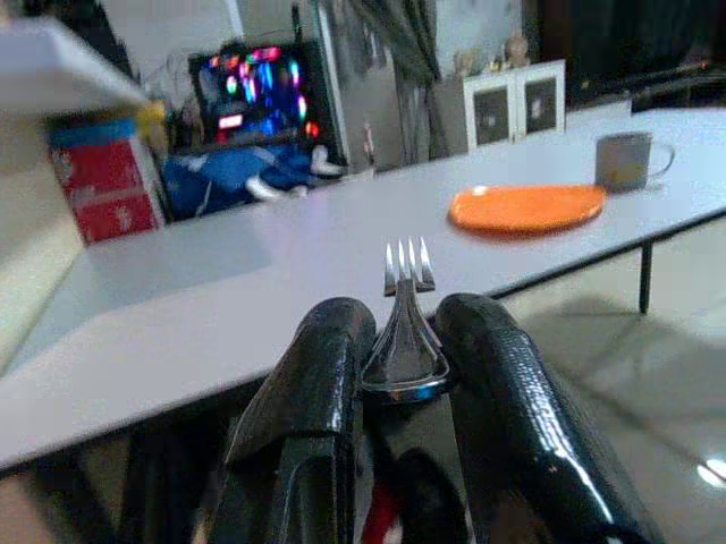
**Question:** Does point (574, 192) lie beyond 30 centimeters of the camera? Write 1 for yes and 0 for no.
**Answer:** 1

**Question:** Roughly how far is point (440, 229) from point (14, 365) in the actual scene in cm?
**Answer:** ~54.1 centimeters

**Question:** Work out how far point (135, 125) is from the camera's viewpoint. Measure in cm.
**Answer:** ~102.0 centimeters

